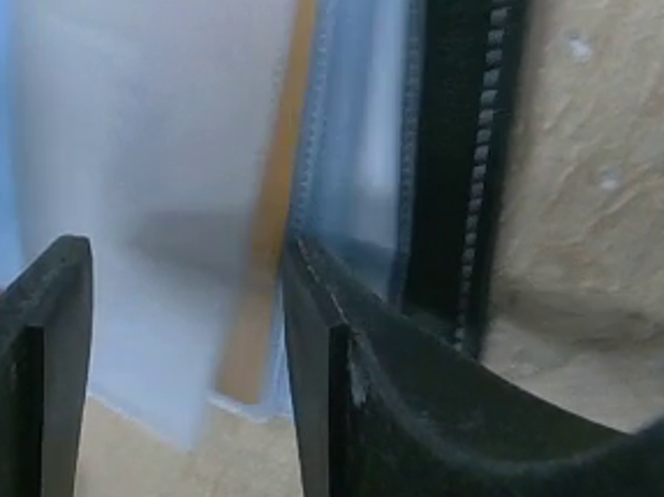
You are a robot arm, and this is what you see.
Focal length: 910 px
In this image, the depth of the spot at pixel column 371, row 181 is roughly 14.2 cm.
The spot at pixel column 75, row 193 lies at a distance from the spot at pixel column 40, row 1 of about 3.7 cm.
From the lens, the spot at pixel column 19, row 68 is about 15.9 cm away.
The real-world distance between the spot at pixel column 371, row 181 and the spot at pixel column 181, row 338 is approximately 5.5 cm.
